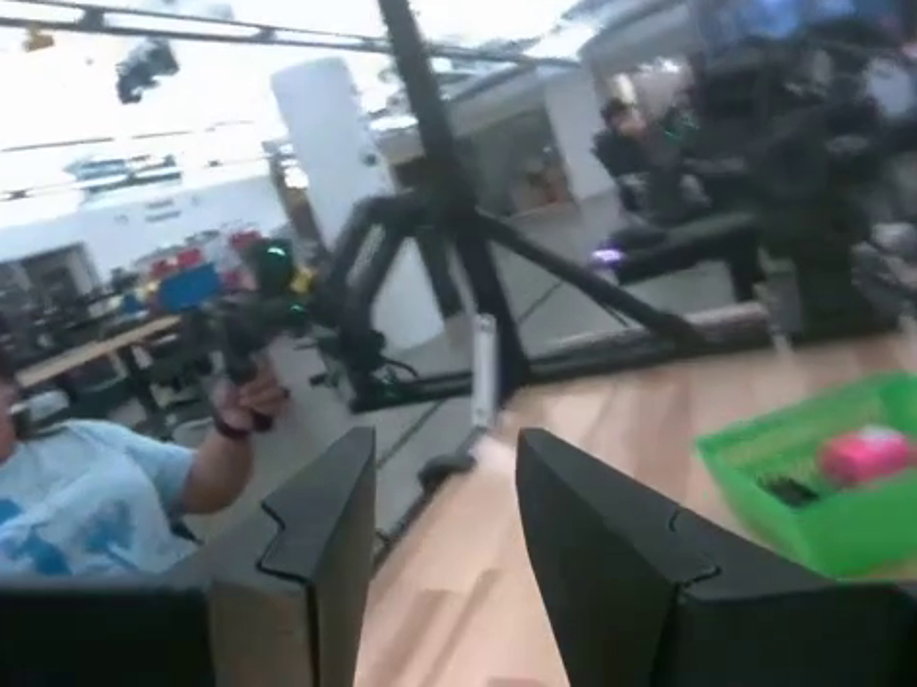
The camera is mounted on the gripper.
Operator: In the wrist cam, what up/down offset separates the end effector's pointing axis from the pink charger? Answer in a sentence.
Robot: The TCP, moving up or down in the tool frame to center on the pink charger, needs to go 145 mm down.
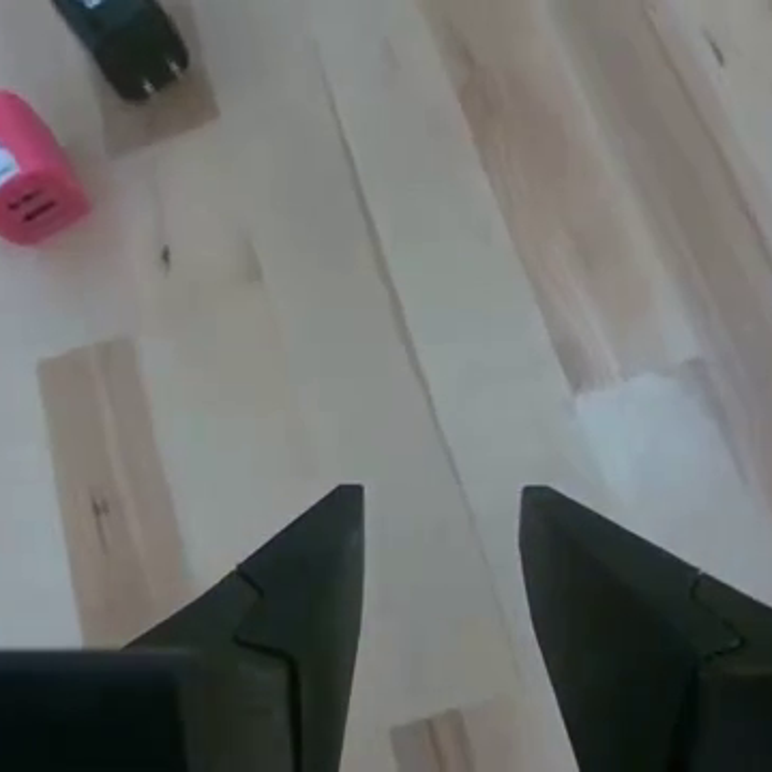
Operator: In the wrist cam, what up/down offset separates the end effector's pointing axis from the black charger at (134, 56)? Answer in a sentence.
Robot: The TCP, moving up or down in the tool frame to center on the black charger at (134, 56), needs to go 81 mm up.
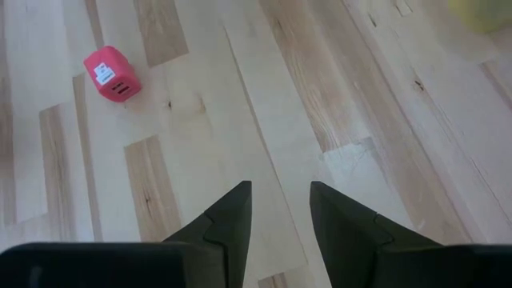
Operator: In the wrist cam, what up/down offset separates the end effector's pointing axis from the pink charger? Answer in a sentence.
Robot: The TCP, moving up or down in the tool frame to center on the pink charger, needs to go 36 mm up.
